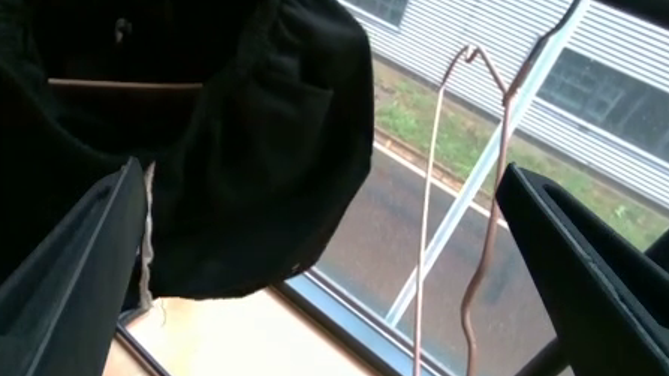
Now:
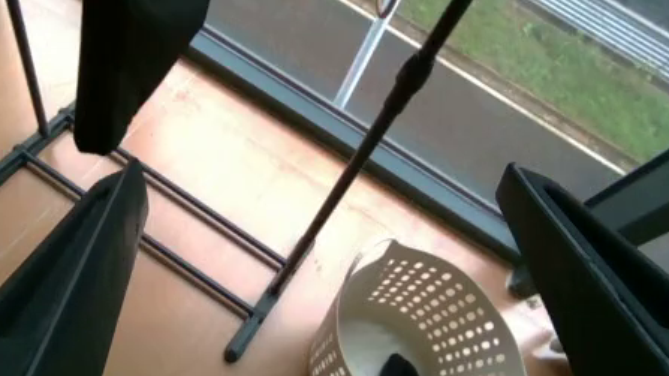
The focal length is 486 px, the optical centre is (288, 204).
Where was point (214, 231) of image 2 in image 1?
out of view
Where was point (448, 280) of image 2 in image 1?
out of view
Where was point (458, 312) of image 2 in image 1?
out of view
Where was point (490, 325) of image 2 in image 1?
out of view
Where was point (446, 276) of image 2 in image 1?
out of view
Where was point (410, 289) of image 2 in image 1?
out of view
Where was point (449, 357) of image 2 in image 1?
out of view
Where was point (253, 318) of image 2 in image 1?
out of view
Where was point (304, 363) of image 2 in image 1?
out of view
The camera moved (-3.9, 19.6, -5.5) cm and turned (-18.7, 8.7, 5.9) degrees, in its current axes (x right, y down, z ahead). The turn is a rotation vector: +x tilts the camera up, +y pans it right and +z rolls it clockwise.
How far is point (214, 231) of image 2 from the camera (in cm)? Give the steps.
Same point in image 1: out of view, so can't triangulate
Estimated depth ≈ 115.7 cm
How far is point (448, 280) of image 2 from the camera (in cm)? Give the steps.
Same point in image 1: out of view, so can't triangulate
Estimated depth ≈ 99.2 cm
